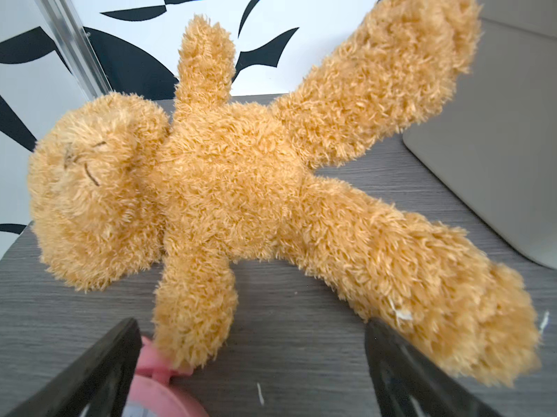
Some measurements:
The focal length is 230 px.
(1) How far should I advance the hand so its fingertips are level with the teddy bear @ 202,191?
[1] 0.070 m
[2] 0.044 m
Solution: [1]
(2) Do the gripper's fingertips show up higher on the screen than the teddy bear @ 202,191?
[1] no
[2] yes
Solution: [1]
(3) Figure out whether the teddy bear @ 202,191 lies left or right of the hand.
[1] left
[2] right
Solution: [1]
